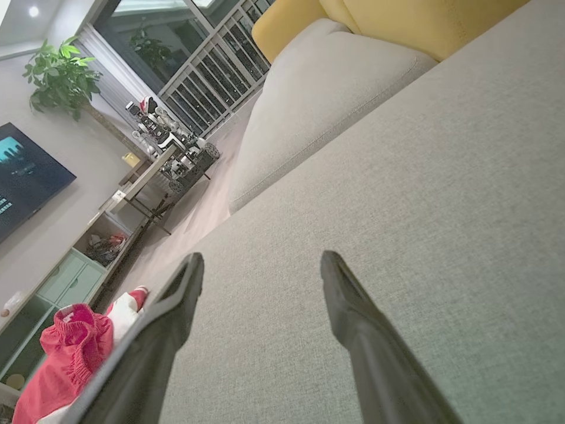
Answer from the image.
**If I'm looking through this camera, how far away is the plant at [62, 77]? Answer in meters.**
About 2.931 meters.

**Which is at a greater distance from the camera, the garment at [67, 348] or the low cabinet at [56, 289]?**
The low cabinet.

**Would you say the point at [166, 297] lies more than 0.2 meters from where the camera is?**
No.

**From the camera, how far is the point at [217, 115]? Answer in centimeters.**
About 386.7 centimeters.

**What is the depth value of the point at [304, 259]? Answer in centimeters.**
About 28.7 centimeters.

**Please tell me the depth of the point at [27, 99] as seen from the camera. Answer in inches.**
About 104.6 inches.

